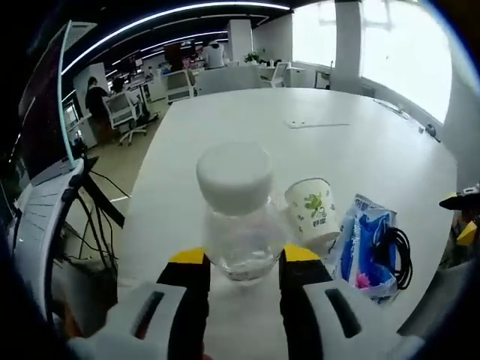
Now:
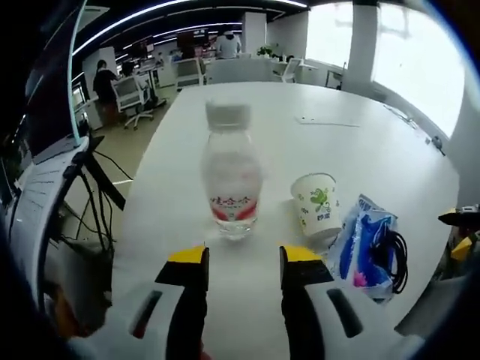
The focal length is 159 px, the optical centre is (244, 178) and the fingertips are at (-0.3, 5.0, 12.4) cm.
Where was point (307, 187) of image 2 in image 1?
[301, 194]
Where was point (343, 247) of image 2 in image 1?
[342, 249]
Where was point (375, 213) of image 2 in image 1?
[373, 211]
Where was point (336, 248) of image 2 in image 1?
[336, 251]
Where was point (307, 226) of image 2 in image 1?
[303, 232]
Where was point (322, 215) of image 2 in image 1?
[318, 221]
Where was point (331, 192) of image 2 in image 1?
[325, 196]
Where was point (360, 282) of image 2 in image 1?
[363, 283]
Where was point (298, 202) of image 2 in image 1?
[293, 210]
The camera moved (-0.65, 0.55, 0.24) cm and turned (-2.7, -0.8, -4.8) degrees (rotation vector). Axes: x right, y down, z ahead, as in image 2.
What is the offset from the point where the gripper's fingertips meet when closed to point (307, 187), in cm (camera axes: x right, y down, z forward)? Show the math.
Same point in image 1: (301, 194)
Lens distortion: small
Without the rotation = (301, 194) rotated by (2.7, 0.8, 4.8) degrees = (302, 191)
Disparity in x = 302 − 307 = -5 px, too small to triangulate
Depth ≈ 19.6 cm
Right of the camera ≈ 8.3 cm
Down from the camera ≈ 1.2 cm
Offset = (right, down, depth) − fingertips = (8.3, 1.2, 19.6) − (-0.3, 5.0, 12.4) = (8.6, -3.8, 7.2) cm
Between the fingers? no
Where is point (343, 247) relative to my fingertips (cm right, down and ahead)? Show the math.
Same point in image 1: (342, 249)
Lens distortion: too large to triangulate
Depth ≈ 17.6 cm
Right of the camera ≈ 13.8 cm
Down from the camera ≈ 9.6 cm
Offset = (right, down, depth) − fingertips = (13.8, 9.6, 17.6) − (-0.3, 5.0, 12.4) = (14.1, 4.6, 5.2) cm
Between the fingers? no
